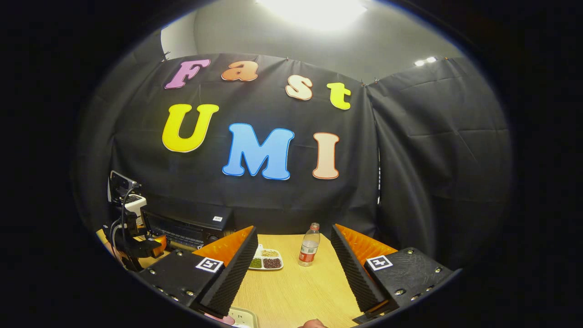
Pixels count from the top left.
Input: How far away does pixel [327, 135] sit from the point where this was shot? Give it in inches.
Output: 31.4in.
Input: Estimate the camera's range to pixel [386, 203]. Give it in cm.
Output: 77.8cm.
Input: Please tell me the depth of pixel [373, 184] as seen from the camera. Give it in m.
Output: 0.852m.
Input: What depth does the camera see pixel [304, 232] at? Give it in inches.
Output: 28.9in.
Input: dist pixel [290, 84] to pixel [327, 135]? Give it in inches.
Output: 17.0in.
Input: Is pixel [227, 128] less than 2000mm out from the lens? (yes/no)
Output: Yes.
